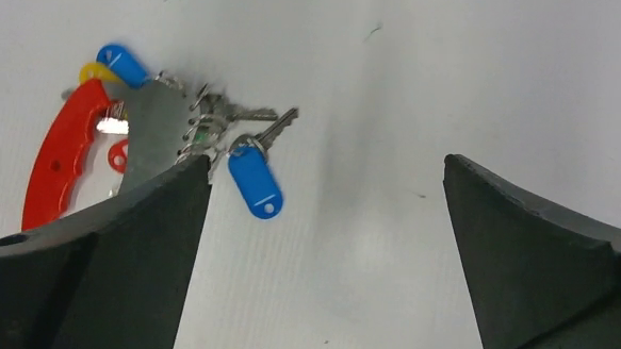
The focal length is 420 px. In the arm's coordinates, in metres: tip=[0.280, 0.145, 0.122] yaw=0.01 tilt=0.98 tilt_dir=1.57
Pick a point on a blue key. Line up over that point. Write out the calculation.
Blue key: pixel (113, 55)
Where the gripper would land: (325, 159)
Gap right in the picture ≈ -0.136 m
Gap up in the picture ≈ 0.065 m
Picture right, in the arm's axes = (cos(yaw), sin(yaw)) = (cos(0.01), sin(0.01)) = (1.000, 0.010)
Picture up, in the arm's axes = (-sin(yaw), cos(yaw)) = (-0.010, 1.000)
Move = gap right × picture right + gap up × picture up = -0.136 × (1.000, 0.010) + 0.065 × (-0.010, 1.000) = (-0.137, 0.064) m
Target = tip + move = (0.280, 0.145) + (-0.137, 0.064) = (0.143, 0.209) m
Distance to move = √((-0.137)² + 0.064²) = 0.151 m
Lined up before the move (within 0.02 m)? 0.151 ≥ 0.02, so no
